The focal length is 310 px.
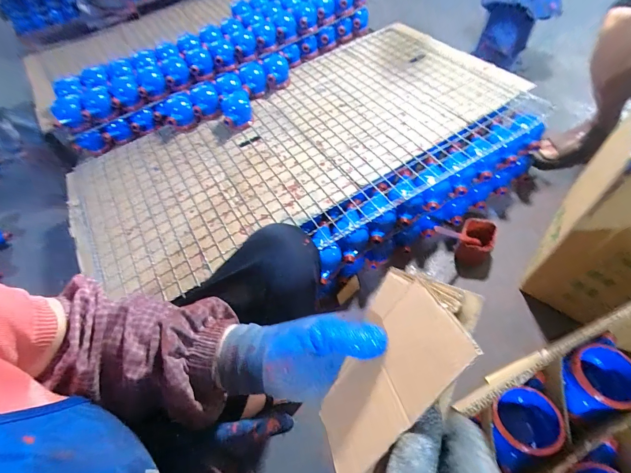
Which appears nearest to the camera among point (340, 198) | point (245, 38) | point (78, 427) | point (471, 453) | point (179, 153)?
point (471, 453)

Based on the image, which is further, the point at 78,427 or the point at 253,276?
the point at 253,276

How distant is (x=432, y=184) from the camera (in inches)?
30.18

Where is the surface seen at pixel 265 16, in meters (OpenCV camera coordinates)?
(-0.170, -0.746, 1.064)

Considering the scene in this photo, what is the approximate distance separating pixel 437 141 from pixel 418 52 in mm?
452

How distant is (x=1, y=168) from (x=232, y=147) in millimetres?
975

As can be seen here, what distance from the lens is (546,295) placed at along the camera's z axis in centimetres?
71.5

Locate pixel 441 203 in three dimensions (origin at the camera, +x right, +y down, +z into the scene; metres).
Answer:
(0.333, -0.088, 0.824)

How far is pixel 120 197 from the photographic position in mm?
841

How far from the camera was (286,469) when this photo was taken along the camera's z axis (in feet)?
2.001

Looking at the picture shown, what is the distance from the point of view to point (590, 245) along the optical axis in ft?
1.865

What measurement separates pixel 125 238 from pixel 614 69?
1172 mm

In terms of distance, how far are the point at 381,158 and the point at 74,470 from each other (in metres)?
0.783

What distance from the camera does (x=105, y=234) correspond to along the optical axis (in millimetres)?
751

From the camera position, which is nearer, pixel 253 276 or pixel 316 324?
pixel 316 324

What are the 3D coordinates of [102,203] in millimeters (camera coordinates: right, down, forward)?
(-560, -86, 824)

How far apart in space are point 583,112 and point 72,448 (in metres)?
1.567

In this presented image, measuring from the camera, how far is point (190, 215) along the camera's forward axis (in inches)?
30.35

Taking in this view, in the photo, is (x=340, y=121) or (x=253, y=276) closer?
(x=253, y=276)

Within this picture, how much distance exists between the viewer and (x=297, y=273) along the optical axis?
1.275 ft

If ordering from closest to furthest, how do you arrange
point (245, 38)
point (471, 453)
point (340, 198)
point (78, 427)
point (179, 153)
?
1. point (471, 453)
2. point (78, 427)
3. point (340, 198)
4. point (179, 153)
5. point (245, 38)

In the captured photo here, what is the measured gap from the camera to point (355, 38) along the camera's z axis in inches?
47.61

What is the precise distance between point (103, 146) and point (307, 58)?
0.785 meters
